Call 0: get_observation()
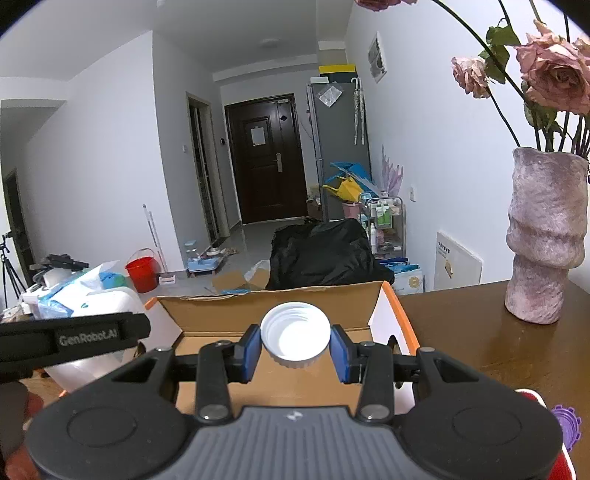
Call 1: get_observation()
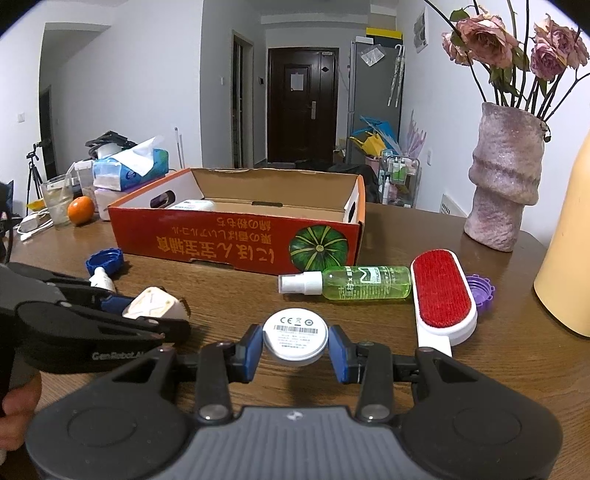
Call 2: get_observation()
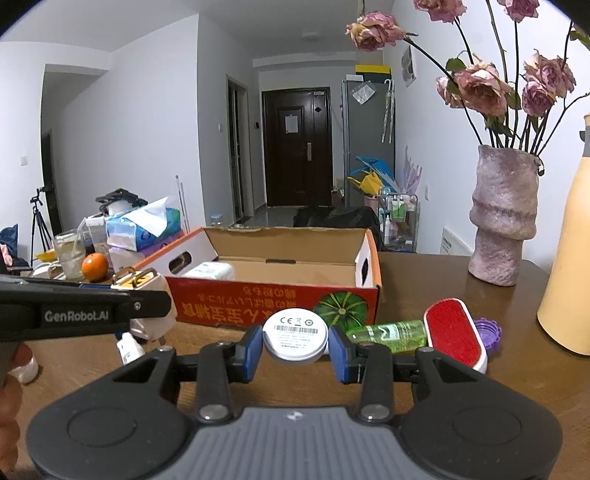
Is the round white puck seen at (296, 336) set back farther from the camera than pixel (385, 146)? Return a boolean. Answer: false
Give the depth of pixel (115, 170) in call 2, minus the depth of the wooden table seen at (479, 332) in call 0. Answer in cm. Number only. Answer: 232
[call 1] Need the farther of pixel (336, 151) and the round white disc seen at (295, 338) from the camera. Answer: pixel (336, 151)
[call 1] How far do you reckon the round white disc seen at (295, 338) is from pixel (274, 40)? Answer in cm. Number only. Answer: 500
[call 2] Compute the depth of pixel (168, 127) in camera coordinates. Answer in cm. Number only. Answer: 239
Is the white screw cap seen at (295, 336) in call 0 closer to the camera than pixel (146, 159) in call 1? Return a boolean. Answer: true
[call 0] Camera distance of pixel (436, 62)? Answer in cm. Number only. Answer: 83
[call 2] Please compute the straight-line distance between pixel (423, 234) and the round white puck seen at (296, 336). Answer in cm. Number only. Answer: 182
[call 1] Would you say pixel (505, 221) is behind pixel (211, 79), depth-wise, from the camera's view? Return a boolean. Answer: false
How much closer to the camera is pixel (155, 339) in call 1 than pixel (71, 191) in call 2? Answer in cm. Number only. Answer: 267
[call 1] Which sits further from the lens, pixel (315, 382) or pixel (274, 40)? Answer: pixel (274, 40)
